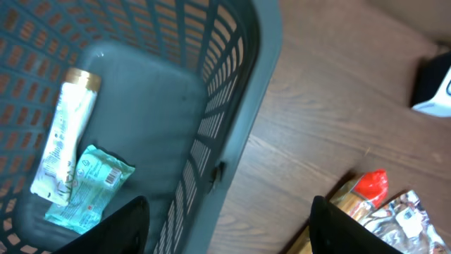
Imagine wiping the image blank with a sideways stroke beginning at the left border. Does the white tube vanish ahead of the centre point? yes
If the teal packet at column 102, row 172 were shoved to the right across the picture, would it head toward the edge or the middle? the middle
